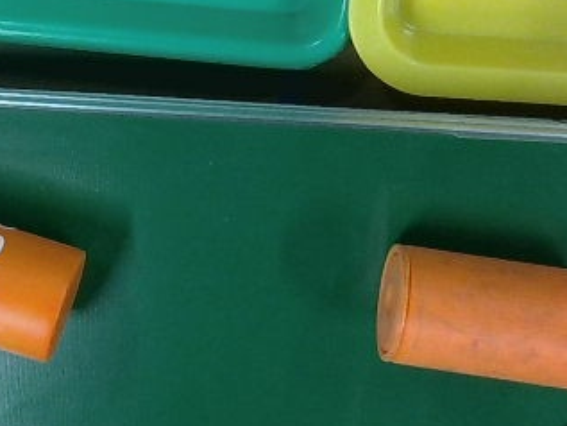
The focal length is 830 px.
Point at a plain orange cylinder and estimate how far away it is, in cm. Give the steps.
Location: (458, 312)
Edge pixels: (488, 375), (505, 260)
Span in pixels = sqrt((505 - 488)^2 + (375 - 260)^2) = 116 px
Physical span ≈ 4.4 cm
Distance = focal length * physical span / span in pixels = 830 * 4.4 / 116 = 31.5 cm
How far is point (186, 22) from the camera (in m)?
0.369
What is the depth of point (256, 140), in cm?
32.4
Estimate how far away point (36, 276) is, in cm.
31.4
